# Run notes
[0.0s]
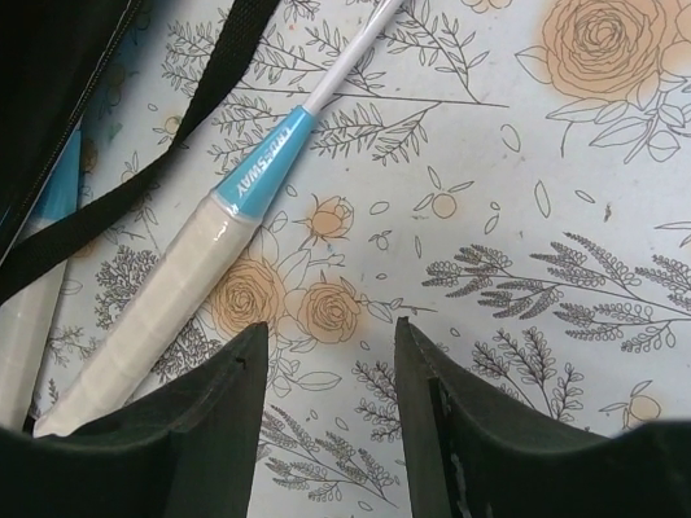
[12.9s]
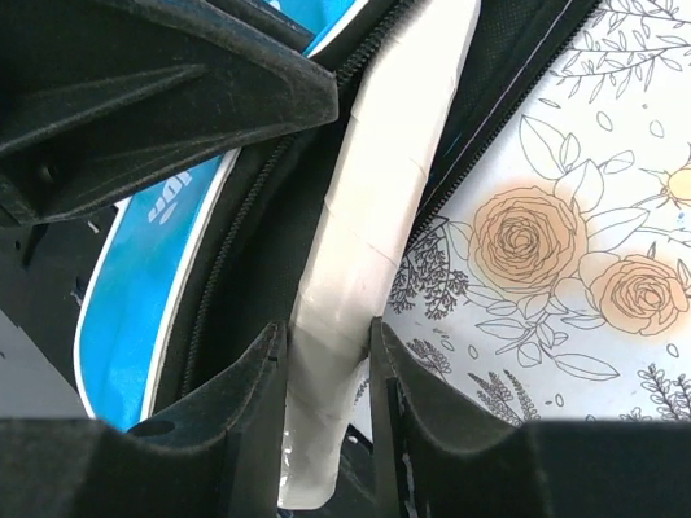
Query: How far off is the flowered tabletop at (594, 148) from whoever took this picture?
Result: About 17.3 centimetres
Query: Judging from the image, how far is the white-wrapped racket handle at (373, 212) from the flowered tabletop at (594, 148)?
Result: About 8.7 centimetres
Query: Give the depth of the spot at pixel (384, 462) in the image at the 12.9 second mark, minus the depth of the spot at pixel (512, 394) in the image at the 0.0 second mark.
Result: -9.3 centimetres
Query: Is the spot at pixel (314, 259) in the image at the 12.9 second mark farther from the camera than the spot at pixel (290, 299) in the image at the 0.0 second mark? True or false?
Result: False
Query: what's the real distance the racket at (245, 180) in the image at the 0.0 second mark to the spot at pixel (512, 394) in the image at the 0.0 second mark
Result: About 13.1 centimetres
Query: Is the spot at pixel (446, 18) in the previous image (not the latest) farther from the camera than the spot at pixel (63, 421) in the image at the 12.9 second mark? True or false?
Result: True
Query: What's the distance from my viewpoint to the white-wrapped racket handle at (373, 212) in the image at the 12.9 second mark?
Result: About 14.0 centimetres
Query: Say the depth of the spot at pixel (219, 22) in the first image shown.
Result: About 22.3 centimetres
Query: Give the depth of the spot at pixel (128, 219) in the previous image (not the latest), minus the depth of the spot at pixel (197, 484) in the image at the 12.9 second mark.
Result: 20.2 centimetres
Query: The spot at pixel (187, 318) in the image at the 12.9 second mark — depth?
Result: About 15.2 centimetres
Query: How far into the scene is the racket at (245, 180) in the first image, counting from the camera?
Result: About 20.1 centimetres
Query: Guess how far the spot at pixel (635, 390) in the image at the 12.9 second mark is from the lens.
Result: About 17.2 centimetres
